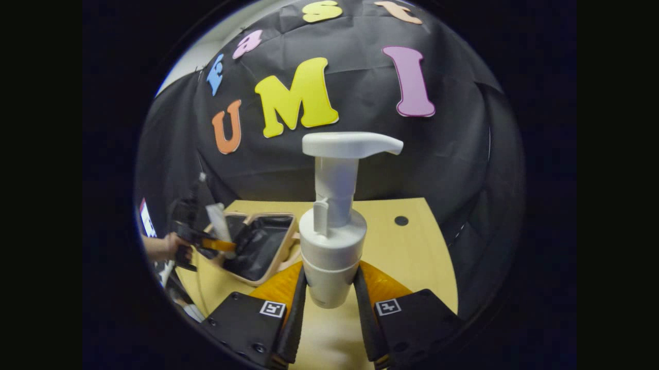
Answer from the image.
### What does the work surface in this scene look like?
It is a light, wood-coloured tabletop.

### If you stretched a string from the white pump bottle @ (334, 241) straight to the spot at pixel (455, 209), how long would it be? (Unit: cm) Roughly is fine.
I get 90 cm.

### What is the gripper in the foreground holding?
A white pump dispenser

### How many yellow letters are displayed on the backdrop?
Two

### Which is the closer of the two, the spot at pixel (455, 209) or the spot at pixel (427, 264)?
The spot at pixel (427, 264).

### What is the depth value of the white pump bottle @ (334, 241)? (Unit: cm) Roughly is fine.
Around 9 cm.

